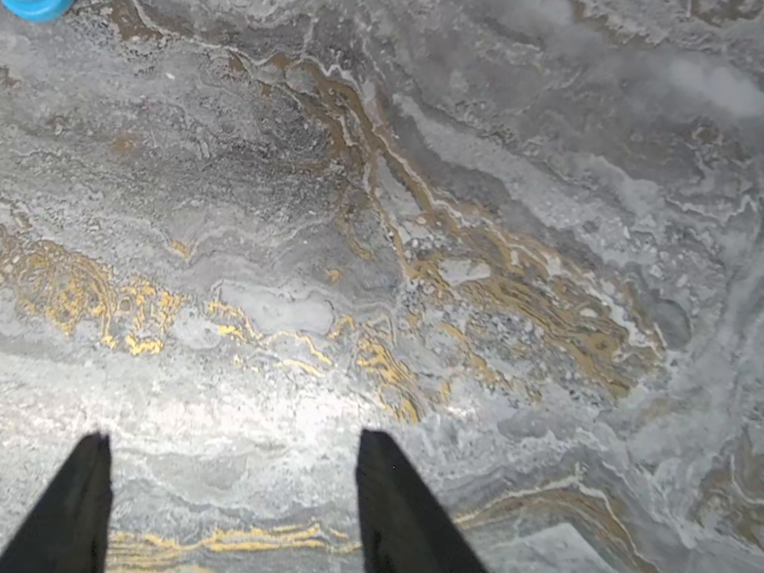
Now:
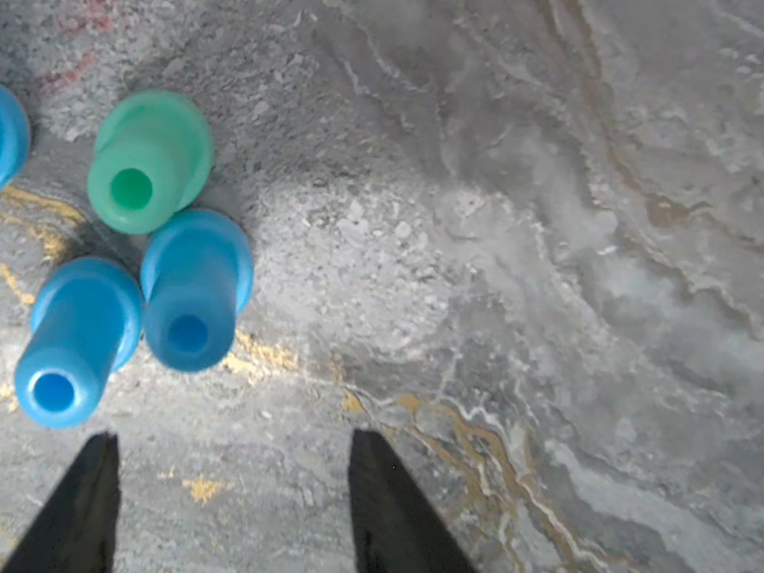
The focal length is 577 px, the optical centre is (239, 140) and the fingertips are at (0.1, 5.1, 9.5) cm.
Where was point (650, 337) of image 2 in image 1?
out of view
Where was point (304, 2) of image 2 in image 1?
out of view
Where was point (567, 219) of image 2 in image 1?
out of view
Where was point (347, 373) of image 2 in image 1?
[230, 38]
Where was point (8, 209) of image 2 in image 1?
out of view
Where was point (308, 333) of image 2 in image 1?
[199, 6]
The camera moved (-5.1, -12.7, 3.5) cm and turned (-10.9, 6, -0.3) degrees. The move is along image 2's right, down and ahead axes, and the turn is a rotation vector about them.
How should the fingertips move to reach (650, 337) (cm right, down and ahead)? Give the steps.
Same point in image 1: out of view, so can't triangulate
Depth by eye ≈ 15.0 cm
Right of the camera ≈ 10.7 cm
Down from the camera ≈ 4.8 cm
From the fingertips = (right, down, depth) - fingertips = (10.7, 4.8, 15.0) - (0.1, 5.1, 9.5) = (10.6, -0.3, 5.5) cm
Between the fingers? no
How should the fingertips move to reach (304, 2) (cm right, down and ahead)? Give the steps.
Same point in image 1: out of view, so can't triangulate
Depth by eye ≈ 13.3 cm
Right of the camera ≈ 1.5 cm
Down from the camera ≈ -3.0 cm
From the fingertips = (right, down, depth) - fingertips = (1.5, -3.0, 13.3) - (0.1, 5.1, 9.5) = (1.4, -8.1, 3.8) cm
Between the fingers? no
